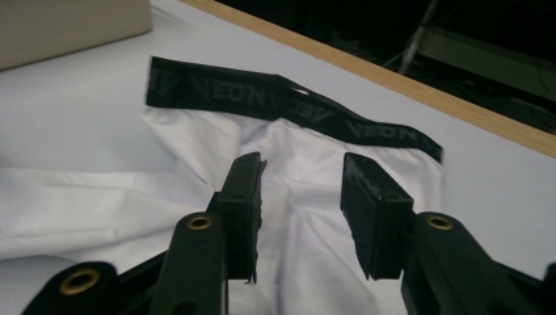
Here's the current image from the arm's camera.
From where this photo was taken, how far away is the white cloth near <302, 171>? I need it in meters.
Estimated at 0.256 m.

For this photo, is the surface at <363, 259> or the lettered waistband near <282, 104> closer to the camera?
The surface at <363, 259>.

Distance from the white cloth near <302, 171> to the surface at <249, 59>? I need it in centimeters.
roughly 21.2 cm

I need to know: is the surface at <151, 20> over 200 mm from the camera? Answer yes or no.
yes

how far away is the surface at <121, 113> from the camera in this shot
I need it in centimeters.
Roughly 28.5 cm from the viewpoint.

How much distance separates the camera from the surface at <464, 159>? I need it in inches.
Around 11.6 in.

